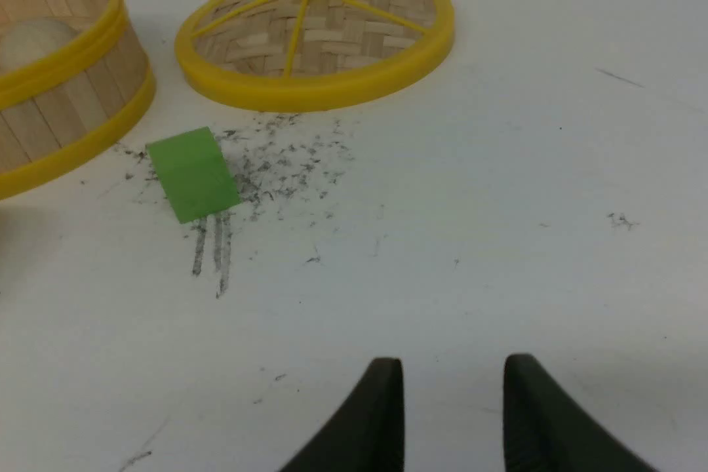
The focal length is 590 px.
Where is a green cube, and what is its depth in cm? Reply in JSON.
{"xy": [189, 162], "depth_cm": 31.6}
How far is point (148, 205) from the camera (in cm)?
34.7
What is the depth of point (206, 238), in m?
0.324
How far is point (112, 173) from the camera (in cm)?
37.1
